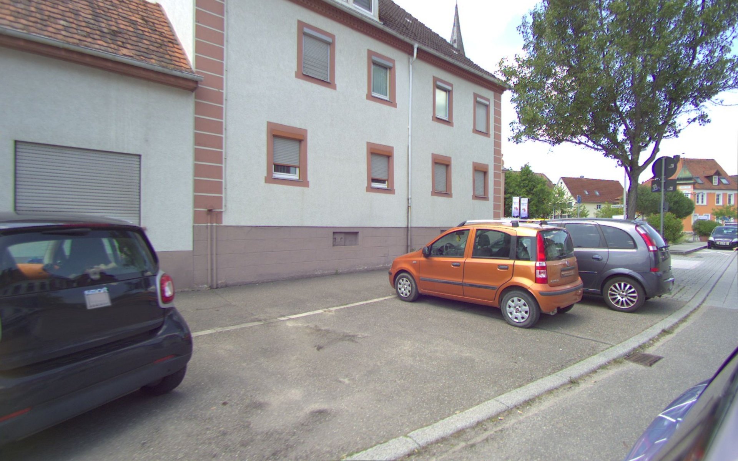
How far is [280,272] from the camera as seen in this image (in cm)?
944

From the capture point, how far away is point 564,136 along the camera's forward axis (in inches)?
375

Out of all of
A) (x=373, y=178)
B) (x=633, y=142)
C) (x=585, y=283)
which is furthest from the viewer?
(x=373, y=178)

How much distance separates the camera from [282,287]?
27.8ft

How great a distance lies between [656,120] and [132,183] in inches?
457

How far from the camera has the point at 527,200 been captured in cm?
6040

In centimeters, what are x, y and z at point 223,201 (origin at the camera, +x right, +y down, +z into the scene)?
(-314, -52, 856)

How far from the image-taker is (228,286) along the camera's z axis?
846 centimetres

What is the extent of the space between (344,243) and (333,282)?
2.11m

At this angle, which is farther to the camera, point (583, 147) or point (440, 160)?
point (440, 160)

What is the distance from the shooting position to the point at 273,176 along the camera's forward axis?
9.35 metres

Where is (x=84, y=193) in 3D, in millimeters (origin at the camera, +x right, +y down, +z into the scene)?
(-5042, -568, 6889)

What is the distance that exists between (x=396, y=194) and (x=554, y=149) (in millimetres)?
4663

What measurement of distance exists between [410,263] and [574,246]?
2.79m

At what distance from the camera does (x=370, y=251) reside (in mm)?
11432

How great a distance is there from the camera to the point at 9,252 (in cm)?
231

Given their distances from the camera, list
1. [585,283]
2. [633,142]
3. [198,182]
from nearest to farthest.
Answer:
[585,283]
[198,182]
[633,142]

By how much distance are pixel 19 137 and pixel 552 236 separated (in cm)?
858

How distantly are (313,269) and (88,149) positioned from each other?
5.41 meters

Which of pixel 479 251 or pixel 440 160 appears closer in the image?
pixel 479 251

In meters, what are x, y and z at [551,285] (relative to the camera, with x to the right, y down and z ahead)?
(2.68, 0.81, 5.46)

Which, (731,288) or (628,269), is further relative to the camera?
(731,288)

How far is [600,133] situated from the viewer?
10665mm
